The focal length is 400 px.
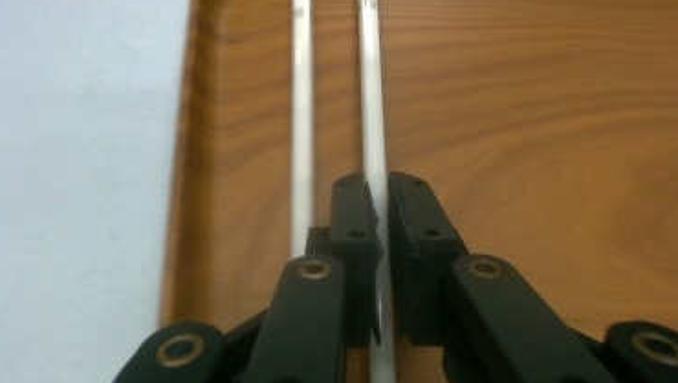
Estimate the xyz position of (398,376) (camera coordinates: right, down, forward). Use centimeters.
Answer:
(1.3, 3.9, 8.5)

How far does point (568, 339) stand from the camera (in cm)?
5.4

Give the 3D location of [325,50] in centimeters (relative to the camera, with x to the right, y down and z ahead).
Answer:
(-0.5, -5.3, 14.7)

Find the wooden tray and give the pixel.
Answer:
(546,99)

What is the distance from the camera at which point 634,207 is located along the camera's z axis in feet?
0.406

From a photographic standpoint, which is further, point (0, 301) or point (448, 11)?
point (448, 11)

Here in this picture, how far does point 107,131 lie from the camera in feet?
0.427

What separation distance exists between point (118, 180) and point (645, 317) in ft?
0.519

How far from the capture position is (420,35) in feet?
0.500

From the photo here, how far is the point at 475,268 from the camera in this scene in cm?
7.1

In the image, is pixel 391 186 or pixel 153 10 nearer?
pixel 391 186

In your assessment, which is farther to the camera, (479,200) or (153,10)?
(153,10)

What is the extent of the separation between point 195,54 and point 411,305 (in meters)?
0.108

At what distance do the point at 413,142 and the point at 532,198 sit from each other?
0.134 ft

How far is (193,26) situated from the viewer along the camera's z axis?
137 mm

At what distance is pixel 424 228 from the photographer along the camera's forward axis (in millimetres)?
77

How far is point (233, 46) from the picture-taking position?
0.145m

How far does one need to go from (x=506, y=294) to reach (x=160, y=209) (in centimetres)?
9.8
